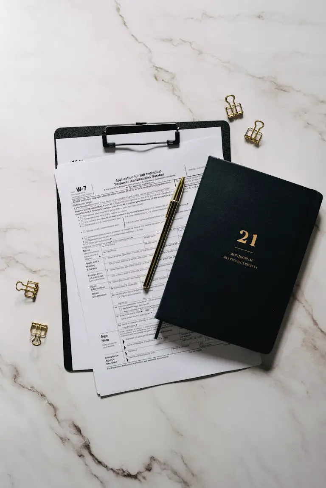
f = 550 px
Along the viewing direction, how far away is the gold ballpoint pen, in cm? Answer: 66.3 cm from the camera.
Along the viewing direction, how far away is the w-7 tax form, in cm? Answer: 67.0 cm from the camera.
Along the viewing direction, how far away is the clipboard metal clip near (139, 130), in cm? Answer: 66.8 cm from the camera.
